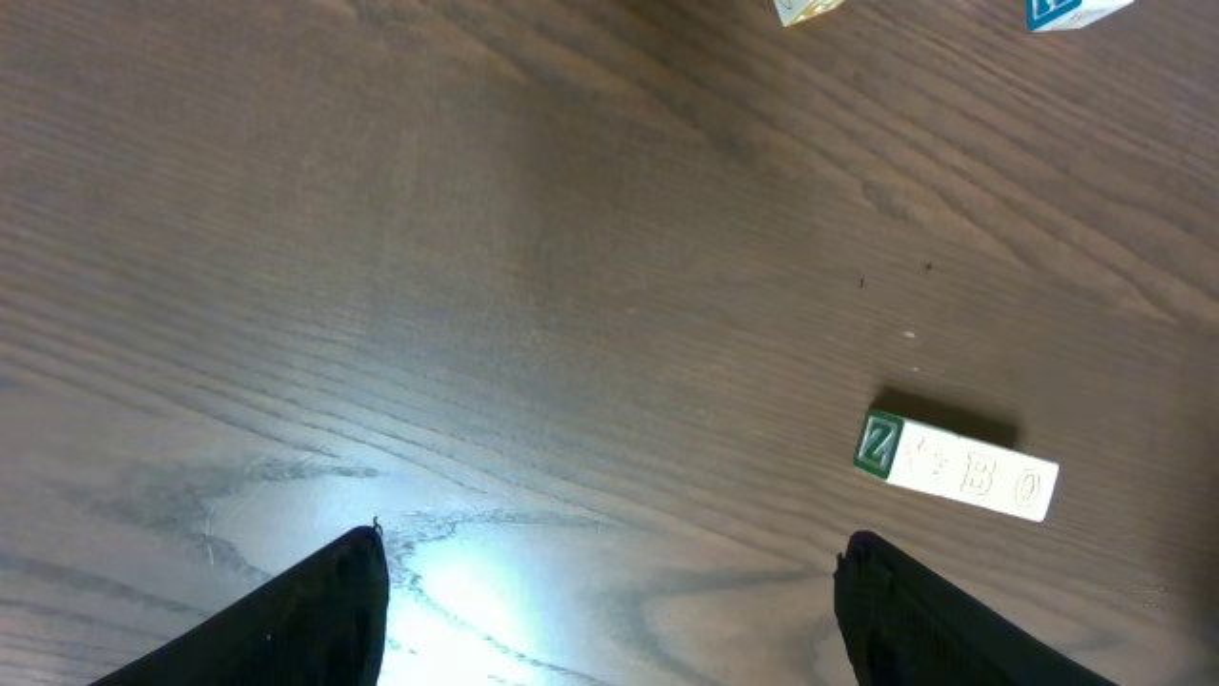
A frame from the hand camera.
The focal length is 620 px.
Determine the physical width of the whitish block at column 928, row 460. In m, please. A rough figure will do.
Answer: 0.03
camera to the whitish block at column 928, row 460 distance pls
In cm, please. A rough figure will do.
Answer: 28
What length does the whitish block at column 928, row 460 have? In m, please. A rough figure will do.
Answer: 0.09
